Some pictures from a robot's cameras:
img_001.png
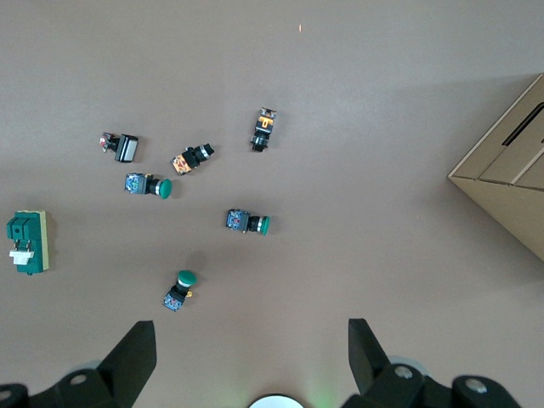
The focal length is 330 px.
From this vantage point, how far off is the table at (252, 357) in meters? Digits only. 0.691
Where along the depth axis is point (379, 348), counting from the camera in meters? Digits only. 0.121
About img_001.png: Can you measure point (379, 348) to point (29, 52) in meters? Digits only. 0.755
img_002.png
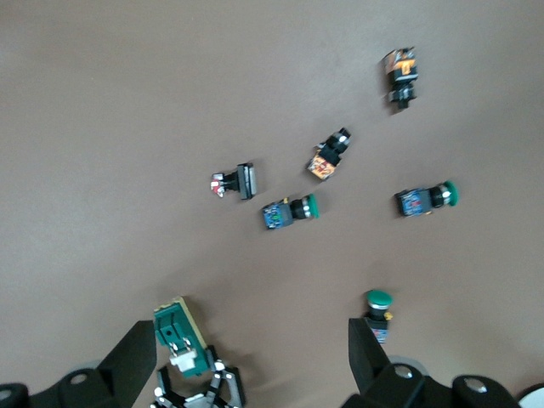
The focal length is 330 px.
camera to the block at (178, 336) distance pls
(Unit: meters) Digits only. 0.488
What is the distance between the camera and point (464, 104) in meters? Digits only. 0.469
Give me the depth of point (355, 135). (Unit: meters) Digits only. 0.477
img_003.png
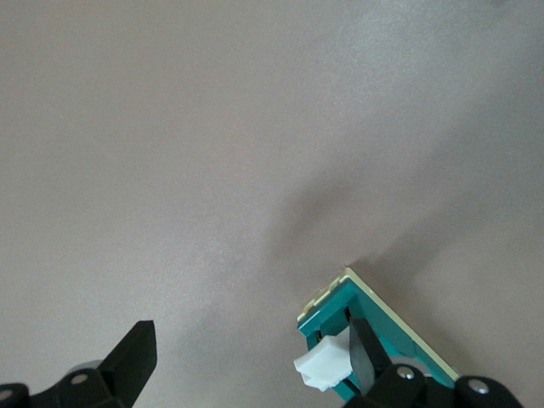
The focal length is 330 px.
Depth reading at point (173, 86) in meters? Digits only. 0.217
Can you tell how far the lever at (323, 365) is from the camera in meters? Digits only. 0.163
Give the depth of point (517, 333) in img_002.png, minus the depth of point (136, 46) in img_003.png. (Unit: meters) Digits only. 0.314
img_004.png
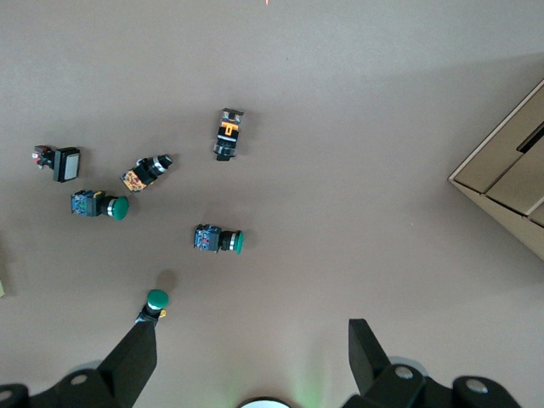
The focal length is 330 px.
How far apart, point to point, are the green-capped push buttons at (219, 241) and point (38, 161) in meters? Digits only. 0.300
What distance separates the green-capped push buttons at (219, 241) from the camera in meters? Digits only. 0.541
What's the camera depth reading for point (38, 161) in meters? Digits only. 0.499
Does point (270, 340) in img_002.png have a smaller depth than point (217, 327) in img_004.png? Yes
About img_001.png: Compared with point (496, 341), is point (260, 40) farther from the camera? No
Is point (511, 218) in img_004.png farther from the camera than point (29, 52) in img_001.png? No
